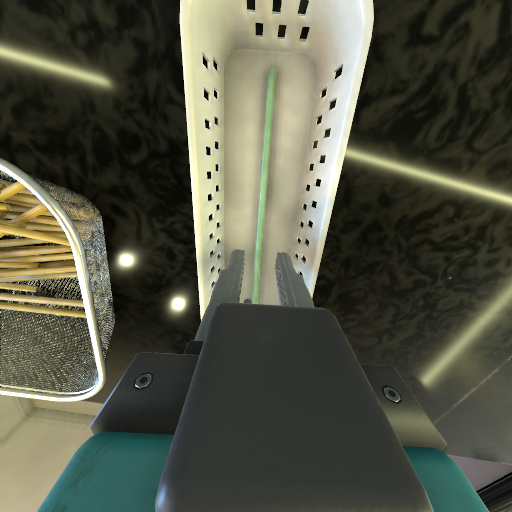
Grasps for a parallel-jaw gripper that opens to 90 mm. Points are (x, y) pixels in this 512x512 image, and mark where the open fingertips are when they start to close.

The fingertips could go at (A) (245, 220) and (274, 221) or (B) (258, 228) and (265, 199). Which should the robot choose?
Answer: A

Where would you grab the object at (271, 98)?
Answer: [[245, 210], [276, 212]]

